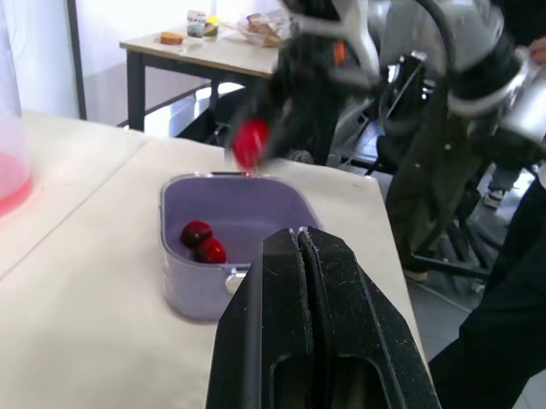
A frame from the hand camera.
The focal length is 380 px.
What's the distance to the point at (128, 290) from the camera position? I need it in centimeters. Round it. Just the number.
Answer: 34
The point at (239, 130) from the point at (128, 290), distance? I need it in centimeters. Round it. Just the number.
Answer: 18
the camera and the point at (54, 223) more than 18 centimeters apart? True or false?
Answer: True
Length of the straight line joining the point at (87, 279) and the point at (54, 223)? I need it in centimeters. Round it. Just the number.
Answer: 11
